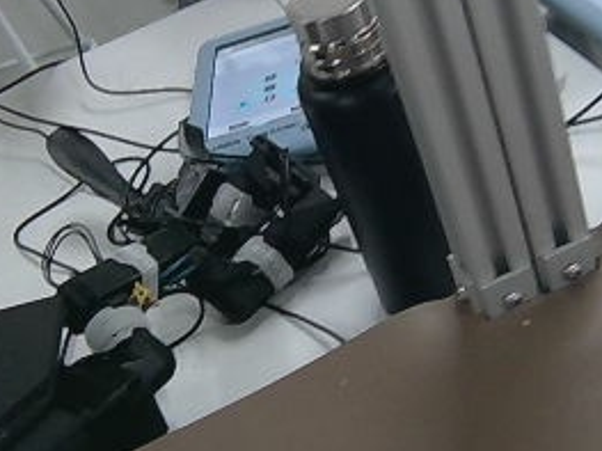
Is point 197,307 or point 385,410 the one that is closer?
point 385,410

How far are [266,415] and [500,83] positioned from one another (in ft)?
0.634

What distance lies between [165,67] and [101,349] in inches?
18.17

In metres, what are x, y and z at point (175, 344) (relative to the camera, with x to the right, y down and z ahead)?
(-0.085, 0.081, 0.725)

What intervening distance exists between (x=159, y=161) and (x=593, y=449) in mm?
537

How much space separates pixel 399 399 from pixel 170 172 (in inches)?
16.85

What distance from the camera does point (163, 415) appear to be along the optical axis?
2.072 feet

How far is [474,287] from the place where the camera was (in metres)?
0.497

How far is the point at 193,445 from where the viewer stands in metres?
0.511

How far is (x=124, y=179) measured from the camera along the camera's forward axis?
824 millimetres

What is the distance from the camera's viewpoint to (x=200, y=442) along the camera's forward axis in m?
0.511

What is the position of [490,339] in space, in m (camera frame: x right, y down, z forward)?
(0.090, 0.054, 0.498)

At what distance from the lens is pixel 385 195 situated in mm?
585

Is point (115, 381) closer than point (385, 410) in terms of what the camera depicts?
No

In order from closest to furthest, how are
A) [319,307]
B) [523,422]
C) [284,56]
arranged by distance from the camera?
[523,422] → [319,307] → [284,56]

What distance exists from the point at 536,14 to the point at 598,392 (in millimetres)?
164

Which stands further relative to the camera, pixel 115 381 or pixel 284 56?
pixel 284 56

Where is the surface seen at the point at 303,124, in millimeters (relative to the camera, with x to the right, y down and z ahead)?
(2, -78, 825)

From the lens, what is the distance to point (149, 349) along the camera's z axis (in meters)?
0.637

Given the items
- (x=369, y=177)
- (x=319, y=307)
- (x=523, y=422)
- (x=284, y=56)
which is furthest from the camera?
(x=284, y=56)

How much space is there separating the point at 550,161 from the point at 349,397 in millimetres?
144

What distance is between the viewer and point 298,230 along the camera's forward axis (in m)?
0.725

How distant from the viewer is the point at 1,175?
98.6 centimetres
